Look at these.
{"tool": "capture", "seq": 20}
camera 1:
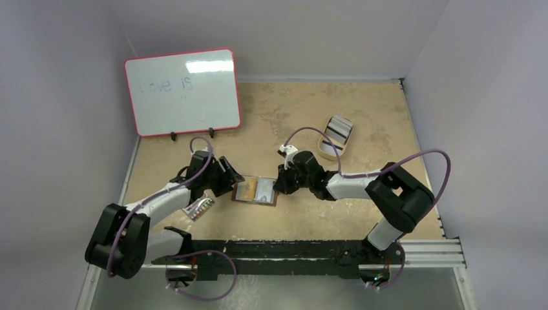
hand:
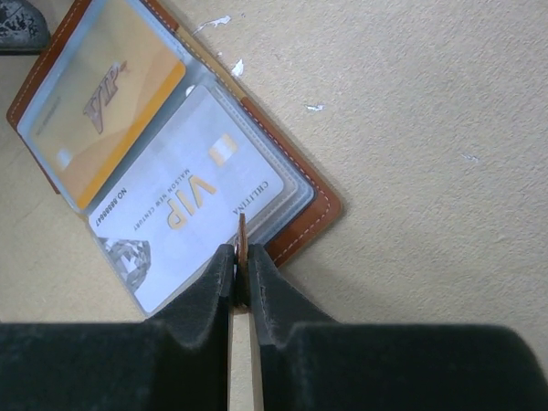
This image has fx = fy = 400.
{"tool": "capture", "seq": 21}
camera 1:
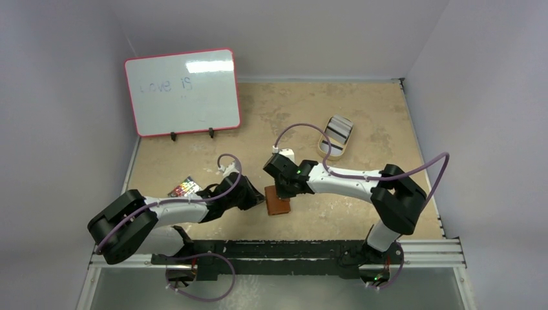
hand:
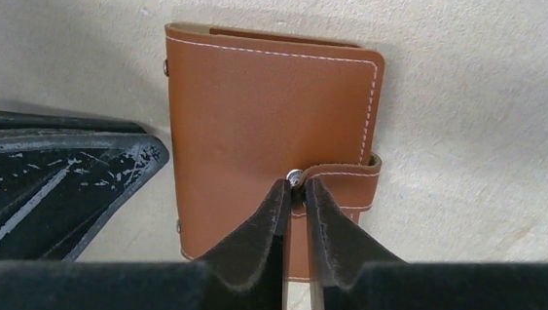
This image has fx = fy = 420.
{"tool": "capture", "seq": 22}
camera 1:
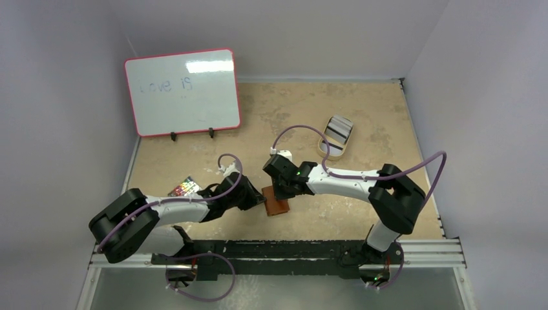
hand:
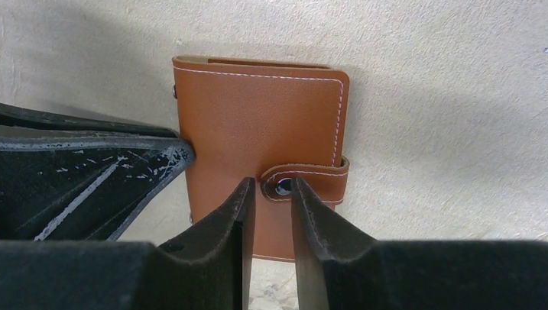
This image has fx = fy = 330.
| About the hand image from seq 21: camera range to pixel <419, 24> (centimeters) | 14.3 |
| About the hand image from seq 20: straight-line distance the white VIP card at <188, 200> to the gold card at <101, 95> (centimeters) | 6.6 |
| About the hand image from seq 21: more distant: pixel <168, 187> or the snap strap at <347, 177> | pixel <168, 187> |
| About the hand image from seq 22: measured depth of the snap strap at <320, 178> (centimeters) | 15.4 |
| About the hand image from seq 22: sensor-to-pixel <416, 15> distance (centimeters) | 12.9 |
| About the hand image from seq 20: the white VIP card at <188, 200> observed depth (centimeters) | 16.0 |
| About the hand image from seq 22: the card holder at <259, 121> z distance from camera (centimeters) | 14.7 |
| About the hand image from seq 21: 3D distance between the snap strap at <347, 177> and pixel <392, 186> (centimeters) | 3.1 |
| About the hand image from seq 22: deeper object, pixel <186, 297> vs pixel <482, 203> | pixel <482, 203> |
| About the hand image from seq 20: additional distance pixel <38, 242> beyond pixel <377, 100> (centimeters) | 7.4 |
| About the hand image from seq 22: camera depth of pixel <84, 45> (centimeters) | 16.1 |
